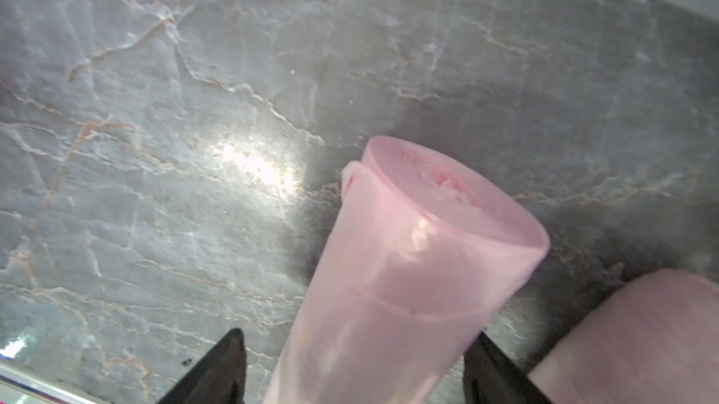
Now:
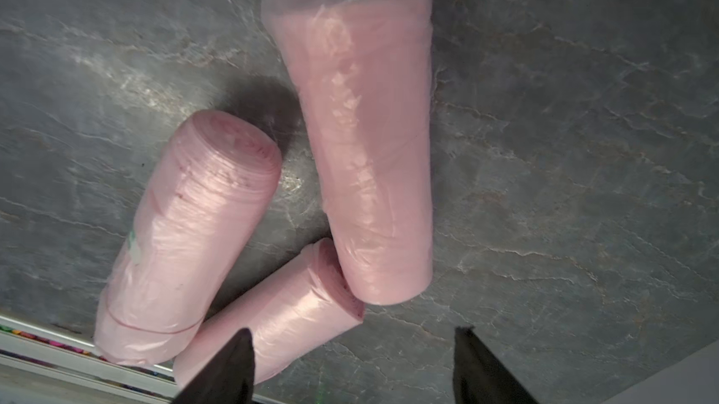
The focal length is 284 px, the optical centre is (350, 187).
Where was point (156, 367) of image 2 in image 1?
out of view
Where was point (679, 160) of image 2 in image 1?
out of view
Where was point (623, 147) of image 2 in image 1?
out of view
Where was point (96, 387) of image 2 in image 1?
out of view
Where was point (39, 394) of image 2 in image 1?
out of view
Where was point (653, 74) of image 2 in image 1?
out of view
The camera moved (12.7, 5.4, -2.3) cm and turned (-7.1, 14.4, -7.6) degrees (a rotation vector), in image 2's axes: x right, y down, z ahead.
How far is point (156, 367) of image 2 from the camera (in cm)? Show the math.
In image 1: out of view, so can't triangulate
Depth by eye ≈ 23.4 cm
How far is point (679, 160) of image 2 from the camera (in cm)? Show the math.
In image 1: out of view, so can't triangulate
Depth by eye ≈ 17.2 cm
